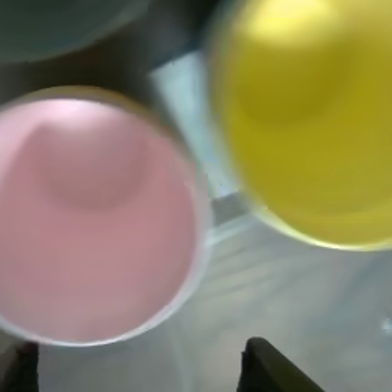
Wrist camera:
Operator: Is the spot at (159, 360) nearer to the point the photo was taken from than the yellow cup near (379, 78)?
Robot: No.
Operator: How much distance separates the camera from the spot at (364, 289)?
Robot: 0.285 meters.
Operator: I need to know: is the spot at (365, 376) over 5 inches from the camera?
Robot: Yes.
